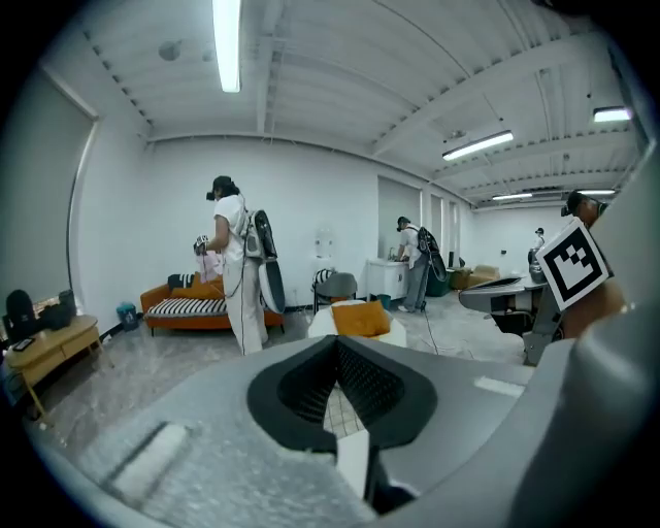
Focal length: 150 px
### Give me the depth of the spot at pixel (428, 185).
Approx. 334 cm.

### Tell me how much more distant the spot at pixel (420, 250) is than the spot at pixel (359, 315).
Approx. 74 cm.

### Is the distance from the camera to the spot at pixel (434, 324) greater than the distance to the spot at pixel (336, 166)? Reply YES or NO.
NO.

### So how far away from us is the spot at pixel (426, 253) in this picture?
Approx. 218 cm.

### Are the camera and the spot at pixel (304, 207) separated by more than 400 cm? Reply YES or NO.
NO.

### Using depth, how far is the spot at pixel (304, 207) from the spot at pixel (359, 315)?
Approx. 175 cm.

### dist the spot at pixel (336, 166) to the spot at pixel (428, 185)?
Approx. 256 cm.

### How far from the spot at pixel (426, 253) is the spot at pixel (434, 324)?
Approx. 106 cm.

